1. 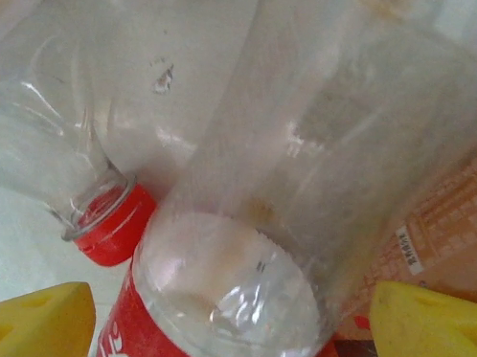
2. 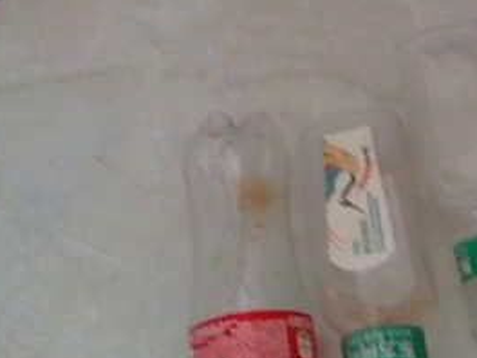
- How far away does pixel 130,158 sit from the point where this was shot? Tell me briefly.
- 49.4 centimeters.
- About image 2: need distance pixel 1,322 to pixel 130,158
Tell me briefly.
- I get 13.0 centimeters.
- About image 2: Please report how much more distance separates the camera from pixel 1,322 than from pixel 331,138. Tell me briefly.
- Around 9.6 centimeters, I think.
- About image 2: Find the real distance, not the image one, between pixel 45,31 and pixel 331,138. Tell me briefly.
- Around 32.1 centimeters, point to point.
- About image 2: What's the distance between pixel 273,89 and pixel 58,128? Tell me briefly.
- It's about 16.7 centimeters.
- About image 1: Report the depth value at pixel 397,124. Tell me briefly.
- I'd estimate 12.0 centimeters.
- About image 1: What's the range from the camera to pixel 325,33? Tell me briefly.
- The camera is 11.1 centimeters from pixel 325,33.
